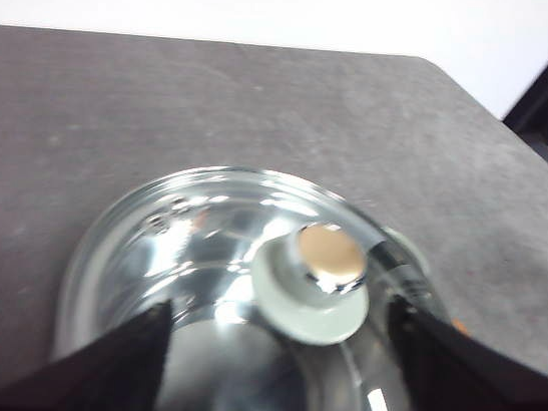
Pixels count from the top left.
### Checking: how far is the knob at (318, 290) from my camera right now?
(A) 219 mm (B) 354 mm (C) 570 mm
(A)

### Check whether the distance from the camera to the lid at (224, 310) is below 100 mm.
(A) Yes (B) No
(B)

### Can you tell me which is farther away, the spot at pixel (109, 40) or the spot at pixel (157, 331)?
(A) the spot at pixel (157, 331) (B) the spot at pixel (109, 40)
(B)

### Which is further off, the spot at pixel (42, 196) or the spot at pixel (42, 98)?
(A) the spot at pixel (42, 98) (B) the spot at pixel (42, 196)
(A)

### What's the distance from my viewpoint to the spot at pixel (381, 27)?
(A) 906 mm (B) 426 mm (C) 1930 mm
(A)

